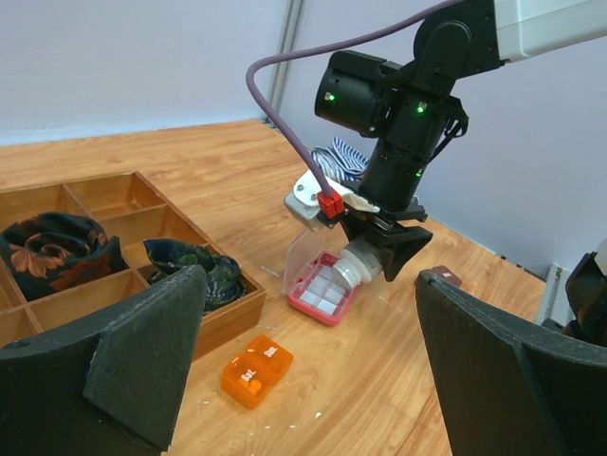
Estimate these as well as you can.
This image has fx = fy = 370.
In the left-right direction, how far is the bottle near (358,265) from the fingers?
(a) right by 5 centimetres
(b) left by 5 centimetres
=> (a) right by 5 centimetres
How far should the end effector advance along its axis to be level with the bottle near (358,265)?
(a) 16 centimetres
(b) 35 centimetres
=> (a) 16 centimetres
